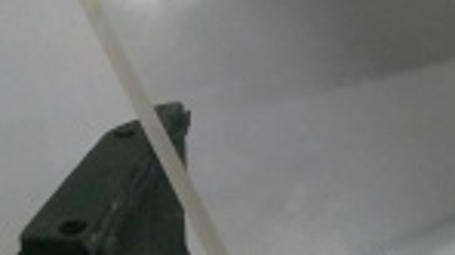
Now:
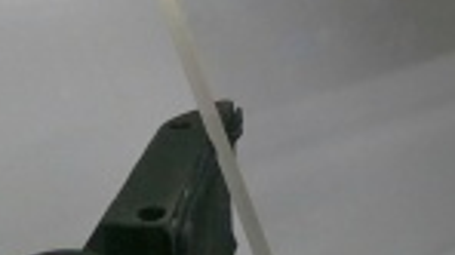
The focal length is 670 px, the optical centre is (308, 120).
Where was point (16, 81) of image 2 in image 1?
[4, 150]
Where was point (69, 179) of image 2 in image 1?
out of view
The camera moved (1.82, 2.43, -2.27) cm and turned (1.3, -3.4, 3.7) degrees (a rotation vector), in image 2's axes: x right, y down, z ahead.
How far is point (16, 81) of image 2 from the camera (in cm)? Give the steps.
Same point in image 1: (4, 150)
Lens distortion: small
Without the rotation = (4, 150) rotated by (-1.3, 3.4, -3.7) degrees = (53, 182)
Disparity in y = 182 - 81 = 101 px
Pixels from centre = 182 - 120 = 62 px
Depth = (focal length × move down - pixels from centre × move ahead) / disparity = (670 × 2.43 - 62 × (-2.27)) / 101 = (1628.1 - (-140.74)) / 101 = 1768.84 / 101 = 17.5 cm
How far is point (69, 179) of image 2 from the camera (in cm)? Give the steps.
Same point in image 1: out of view, so can't triangulate
Estimated depth ≈ 16.1 cm
